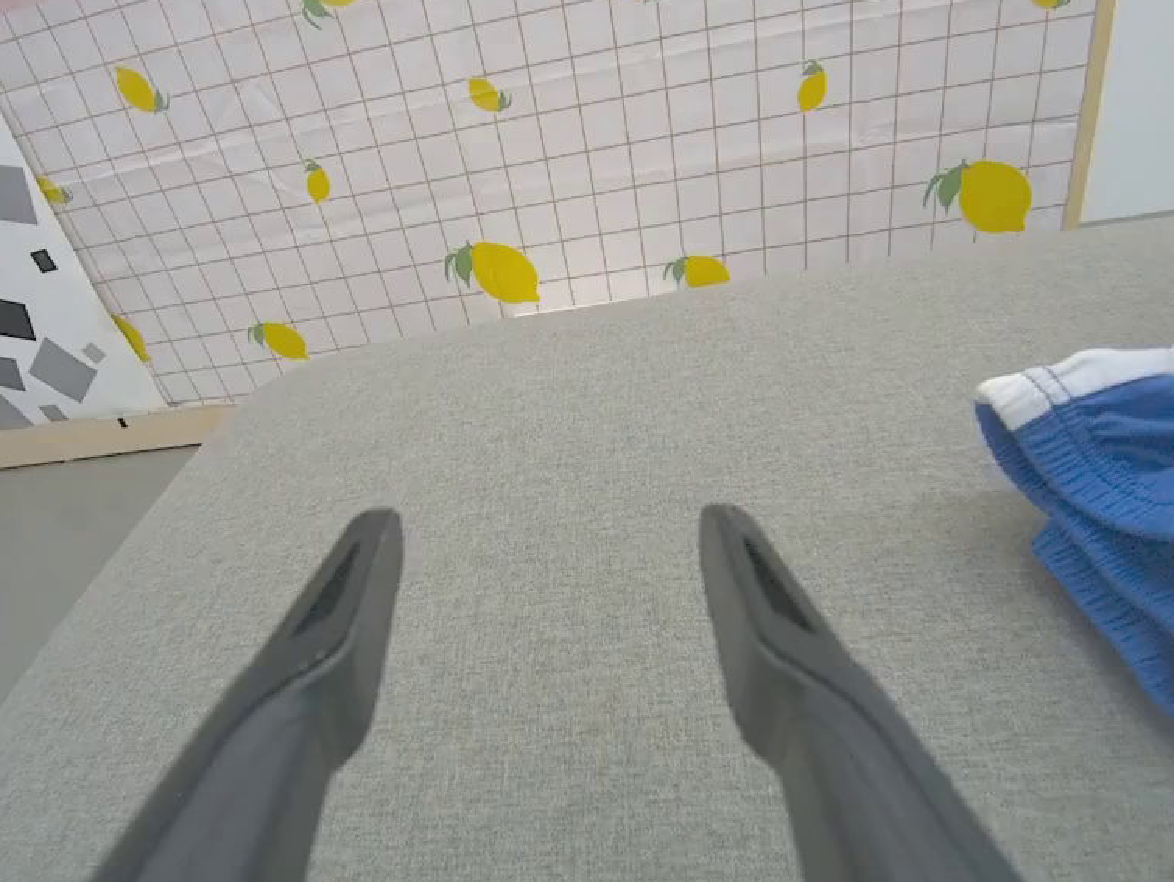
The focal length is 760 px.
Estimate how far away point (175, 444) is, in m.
1.247
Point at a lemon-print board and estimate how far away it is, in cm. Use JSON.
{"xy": [372, 141], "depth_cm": 91.9}
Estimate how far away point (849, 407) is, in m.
0.323
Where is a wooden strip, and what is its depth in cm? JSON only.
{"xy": [1078, 172], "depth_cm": 84.3}
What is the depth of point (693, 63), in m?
0.829
